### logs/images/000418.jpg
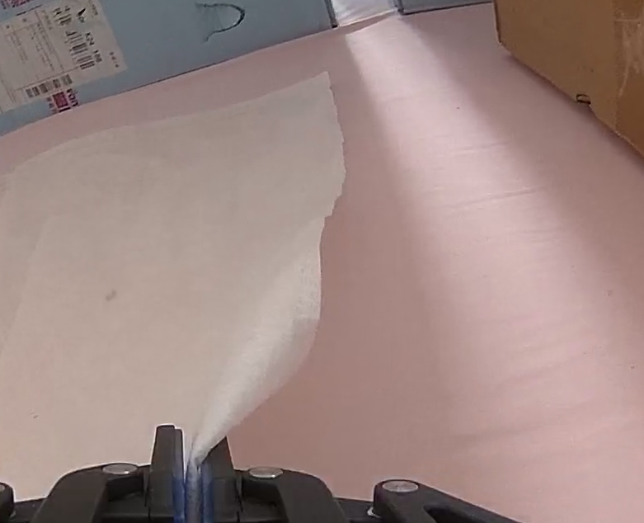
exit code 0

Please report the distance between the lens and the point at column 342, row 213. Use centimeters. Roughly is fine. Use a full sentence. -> The distance from the camera to the point at column 342, row 213 is 29 centimeters.
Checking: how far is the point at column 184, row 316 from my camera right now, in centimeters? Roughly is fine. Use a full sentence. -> The distance between the camera and the point at column 184, row 316 comes out to 23 centimeters.
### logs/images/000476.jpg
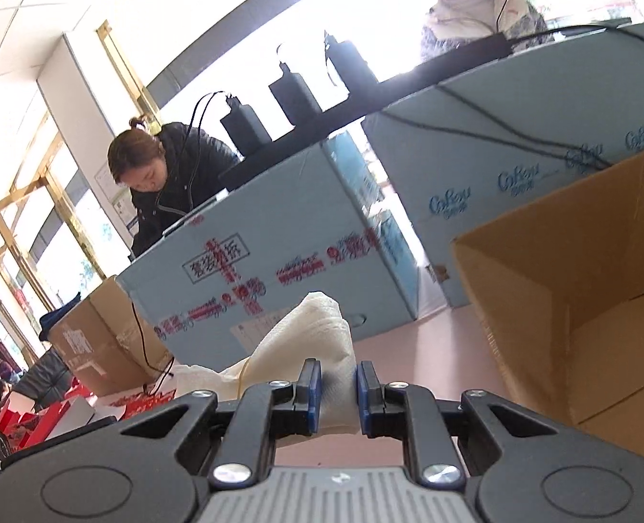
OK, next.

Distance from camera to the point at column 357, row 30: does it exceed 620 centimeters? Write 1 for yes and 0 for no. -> 0
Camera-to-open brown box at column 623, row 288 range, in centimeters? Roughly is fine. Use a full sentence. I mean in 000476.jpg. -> The open brown box at column 623, row 288 appears at a camera distance of 28 centimeters.
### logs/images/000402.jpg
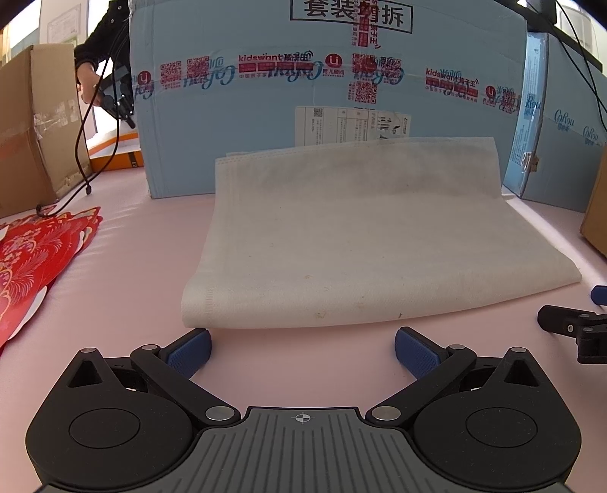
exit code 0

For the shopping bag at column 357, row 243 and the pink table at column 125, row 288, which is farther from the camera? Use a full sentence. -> Between the shopping bag at column 357, row 243 and the pink table at column 125, row 288, the greater distance from the camera belongs to the shopping bag.
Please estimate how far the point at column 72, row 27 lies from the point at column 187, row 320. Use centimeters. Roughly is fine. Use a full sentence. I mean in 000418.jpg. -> The distance of the point at column 72, row 27 from the point at column 187, row 320 is about 32 centimeters.
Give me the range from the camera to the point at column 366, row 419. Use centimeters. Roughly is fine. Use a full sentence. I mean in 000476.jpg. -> The range from the camera to the point at column 366, row 419 is 9 centimeters.
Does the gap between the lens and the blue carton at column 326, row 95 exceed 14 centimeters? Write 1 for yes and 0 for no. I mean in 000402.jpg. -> 1
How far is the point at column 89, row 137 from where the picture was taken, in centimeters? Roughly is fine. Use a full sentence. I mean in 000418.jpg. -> The point at column 89, row 137 sits 41 centimeters from the camera.
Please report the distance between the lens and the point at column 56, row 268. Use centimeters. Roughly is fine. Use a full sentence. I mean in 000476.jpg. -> The point at column 56, row 268 appears at a camera distance of 328 centimeters.
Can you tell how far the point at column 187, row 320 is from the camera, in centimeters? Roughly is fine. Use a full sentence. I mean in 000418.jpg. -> From the lens, the point at column 187, row 320 is about 23 centimeters away.
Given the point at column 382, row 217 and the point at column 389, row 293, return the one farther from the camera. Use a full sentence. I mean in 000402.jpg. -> Comparing how far the point at column 382, row 217 and the point at column 389, row 293 are from the camera, the farther is the point at column 382, row 217.
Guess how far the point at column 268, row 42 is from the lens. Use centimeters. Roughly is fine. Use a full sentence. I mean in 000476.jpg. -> The estimated depth of the point at column 268, row 42 from the camera is 278 centimeters.
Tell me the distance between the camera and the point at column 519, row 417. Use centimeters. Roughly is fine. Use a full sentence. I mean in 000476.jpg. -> The distance between the camera and the point at column 519, row 417 comes out to 7 centimeters.
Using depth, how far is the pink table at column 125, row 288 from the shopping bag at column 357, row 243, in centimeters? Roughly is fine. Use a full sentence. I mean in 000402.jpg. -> The straight-line distance between the pink table at column 125, row 288 and the shopping bag at column 357, row 243 is 19 centimeters.
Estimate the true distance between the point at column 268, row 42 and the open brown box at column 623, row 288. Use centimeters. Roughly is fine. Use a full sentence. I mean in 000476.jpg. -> A straight line from the point at column 268, row 42 to the open brown box at column 623, row 288 would be 331 centimeters long.
